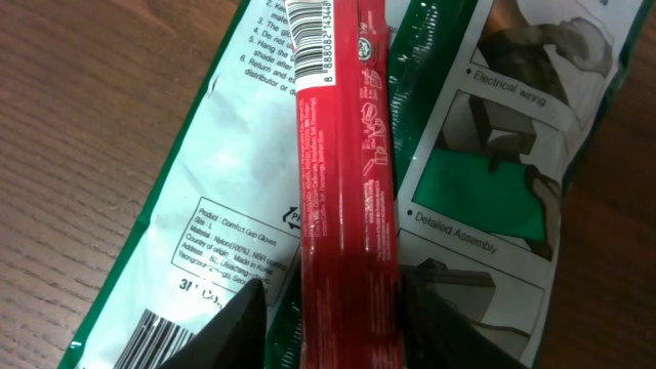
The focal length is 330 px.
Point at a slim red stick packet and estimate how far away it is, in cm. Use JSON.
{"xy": [352, 334], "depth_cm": 9.1}
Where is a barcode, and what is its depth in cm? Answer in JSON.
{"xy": [318, 44], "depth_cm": 9.7}
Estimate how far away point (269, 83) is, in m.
0.11
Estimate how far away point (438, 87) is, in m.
0.10
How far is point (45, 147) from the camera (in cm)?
11.0
